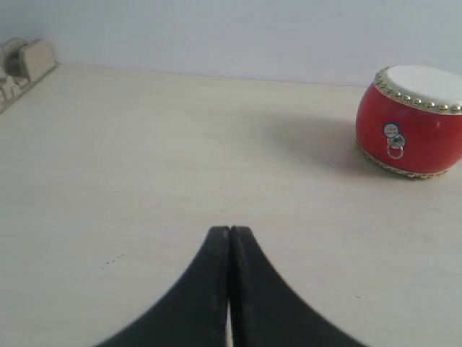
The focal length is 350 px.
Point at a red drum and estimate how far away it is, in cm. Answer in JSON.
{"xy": [409, 115], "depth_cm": 40.3}
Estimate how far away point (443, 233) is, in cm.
37.4
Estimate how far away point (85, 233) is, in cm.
35.0
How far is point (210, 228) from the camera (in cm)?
36.2
